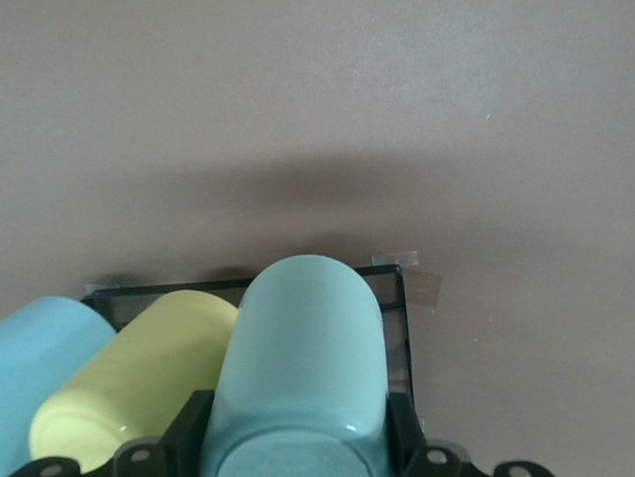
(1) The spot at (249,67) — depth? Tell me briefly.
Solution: Looks like 27.0 cm.
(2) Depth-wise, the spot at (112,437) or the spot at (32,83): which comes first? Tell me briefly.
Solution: That's the spot at (112,437).
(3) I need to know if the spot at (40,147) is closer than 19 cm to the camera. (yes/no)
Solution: no
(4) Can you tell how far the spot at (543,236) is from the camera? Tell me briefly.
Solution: Looks like 27.6 cm.
